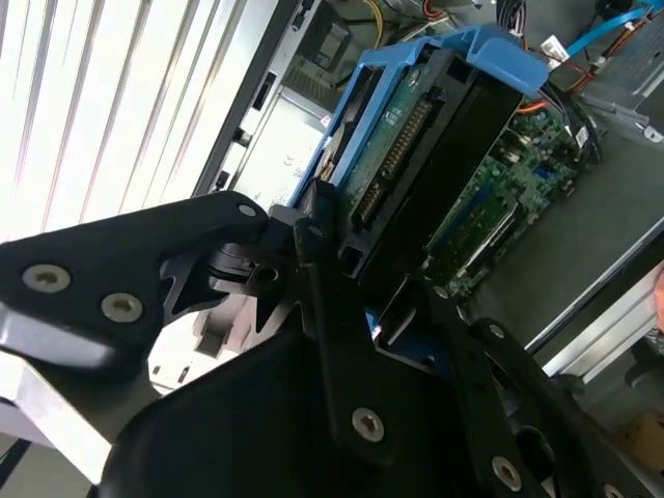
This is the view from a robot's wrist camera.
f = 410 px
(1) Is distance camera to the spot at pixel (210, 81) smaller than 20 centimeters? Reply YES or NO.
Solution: NO.
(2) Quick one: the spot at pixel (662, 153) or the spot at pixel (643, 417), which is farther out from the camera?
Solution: The spot at pixel (643, 417).
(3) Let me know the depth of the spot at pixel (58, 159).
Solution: About 47.0 centimeters.
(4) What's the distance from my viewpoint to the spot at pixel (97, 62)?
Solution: About 42.1 centimeters.
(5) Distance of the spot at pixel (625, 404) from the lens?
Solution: About 181.3 centimeters.
